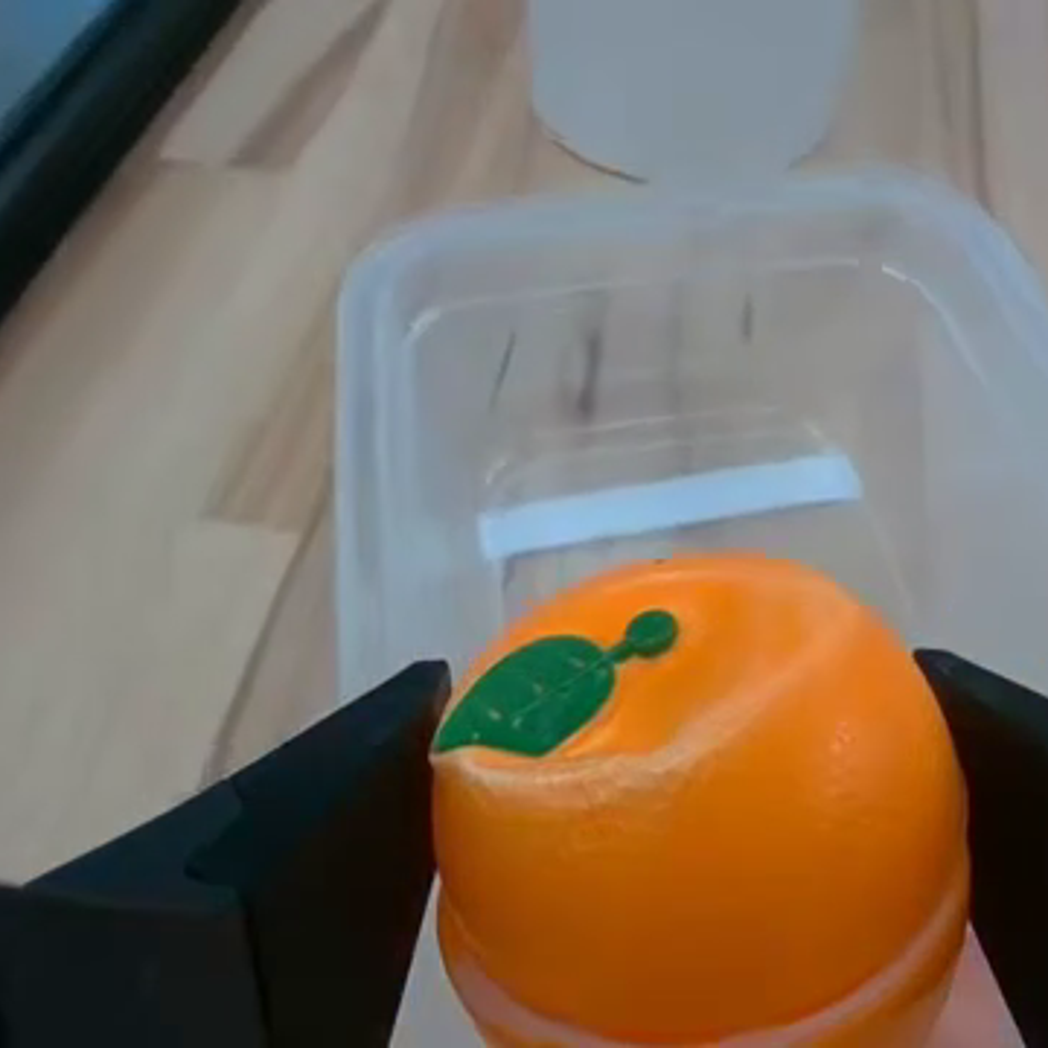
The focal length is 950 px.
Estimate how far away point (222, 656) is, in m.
0.18
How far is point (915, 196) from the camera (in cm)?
17.9
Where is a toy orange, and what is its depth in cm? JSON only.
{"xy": [705, 810], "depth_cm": 7.2}
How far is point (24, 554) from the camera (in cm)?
19.3
